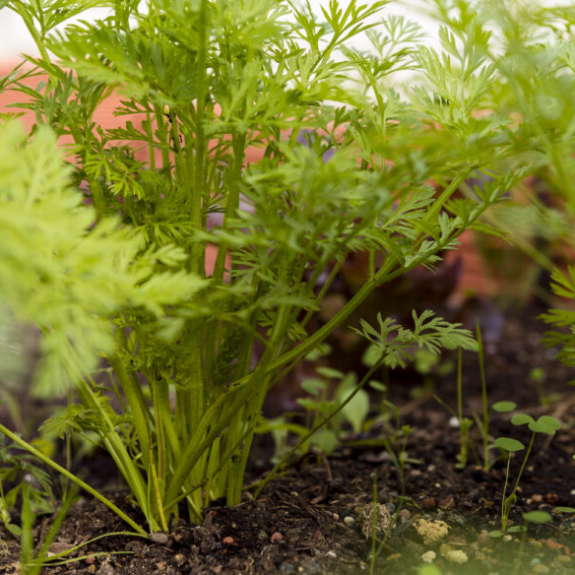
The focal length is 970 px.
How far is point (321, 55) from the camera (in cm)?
32.3
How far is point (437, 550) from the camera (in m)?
0.344
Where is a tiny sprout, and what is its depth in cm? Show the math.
Location: (514, 448)
Endpoints: (500, 531), (534, 418)
Apparent size = √((534 - 500)² + (531 - 418)²) = 118 px
Actual size ≈ 4.4 cm
Depth = focal length · actual size / apparent size = 970 · 4.4 / 118 = 36.2 cm
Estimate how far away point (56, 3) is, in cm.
31.3
